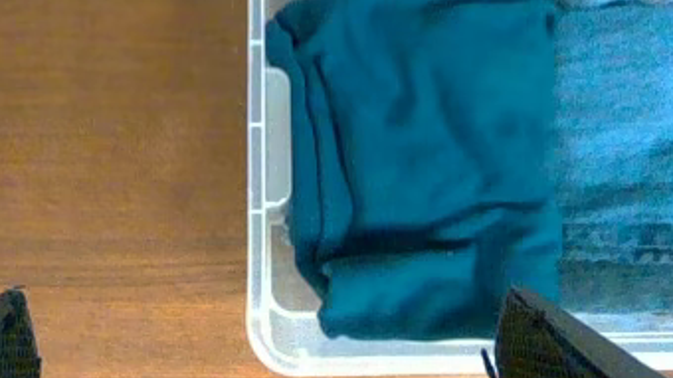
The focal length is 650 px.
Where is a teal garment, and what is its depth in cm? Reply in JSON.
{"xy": [416, 62], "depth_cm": 43.3}
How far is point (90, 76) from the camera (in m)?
0.522
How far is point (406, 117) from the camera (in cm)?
43.0
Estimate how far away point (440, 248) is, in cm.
41.2
